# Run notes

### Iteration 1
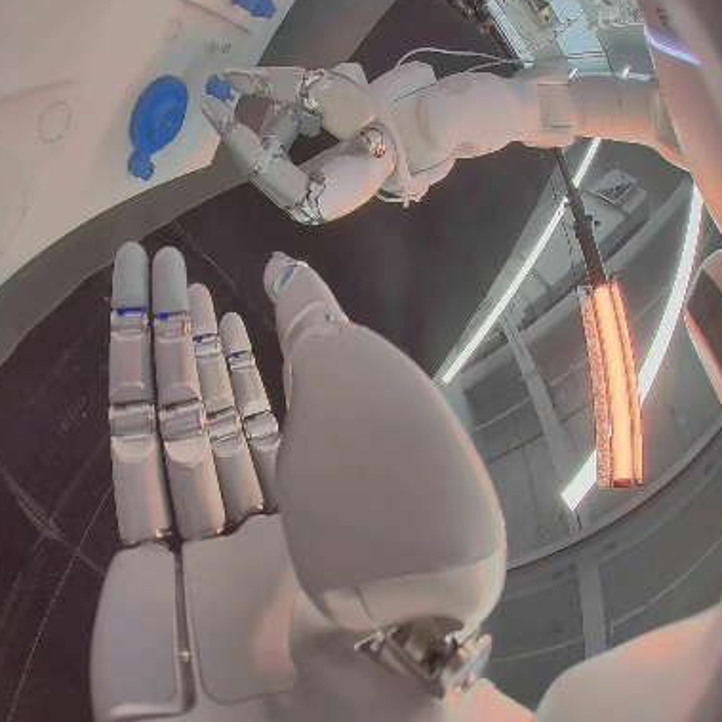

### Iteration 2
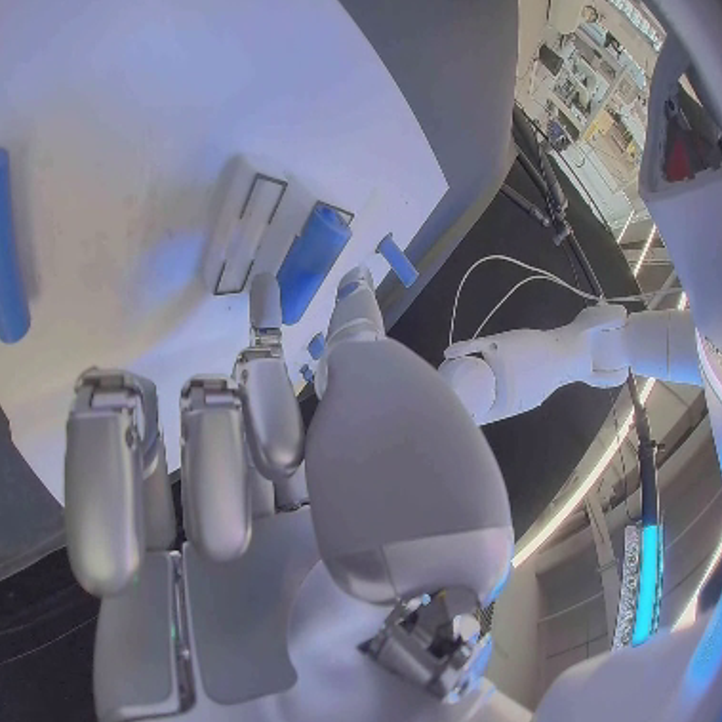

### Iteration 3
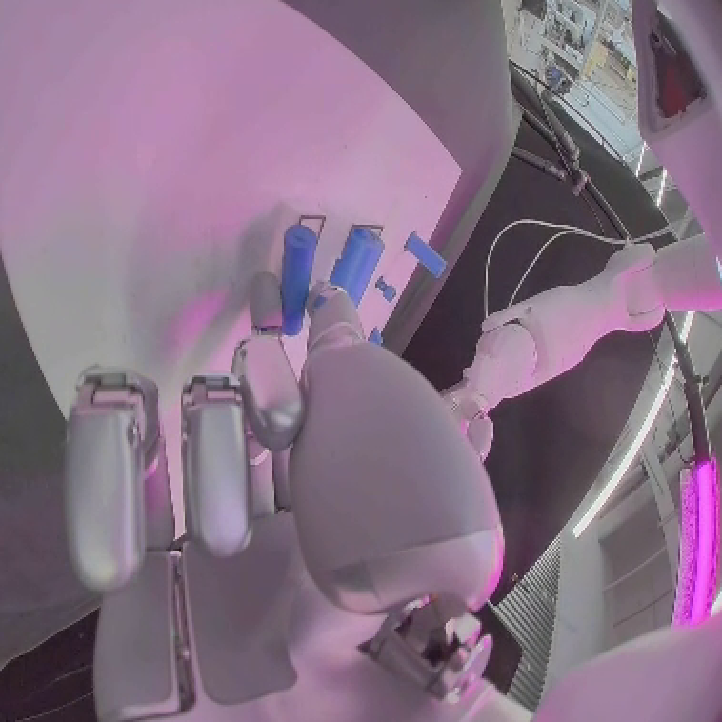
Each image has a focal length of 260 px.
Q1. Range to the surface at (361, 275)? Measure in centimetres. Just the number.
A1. 15.1

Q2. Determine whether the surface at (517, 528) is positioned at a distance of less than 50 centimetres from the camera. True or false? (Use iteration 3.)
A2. false

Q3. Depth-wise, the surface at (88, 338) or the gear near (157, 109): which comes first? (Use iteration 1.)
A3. gear near (157, 109)

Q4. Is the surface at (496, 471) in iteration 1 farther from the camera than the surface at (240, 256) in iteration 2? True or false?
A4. true

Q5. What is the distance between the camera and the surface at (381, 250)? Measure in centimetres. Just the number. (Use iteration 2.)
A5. 23.7

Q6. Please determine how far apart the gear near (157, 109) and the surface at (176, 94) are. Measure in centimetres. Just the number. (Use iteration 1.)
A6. 2.1

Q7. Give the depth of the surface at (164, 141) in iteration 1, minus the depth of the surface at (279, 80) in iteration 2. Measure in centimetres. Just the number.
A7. 7.7

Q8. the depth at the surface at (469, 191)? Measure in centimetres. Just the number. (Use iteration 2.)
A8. 38.0

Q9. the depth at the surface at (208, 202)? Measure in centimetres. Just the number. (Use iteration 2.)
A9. 8.5

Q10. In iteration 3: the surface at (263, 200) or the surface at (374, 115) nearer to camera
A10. surface at (263, 200)

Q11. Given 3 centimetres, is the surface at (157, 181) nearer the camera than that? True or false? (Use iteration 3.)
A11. false

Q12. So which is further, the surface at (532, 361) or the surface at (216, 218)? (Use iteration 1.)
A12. surface at (532, 361)

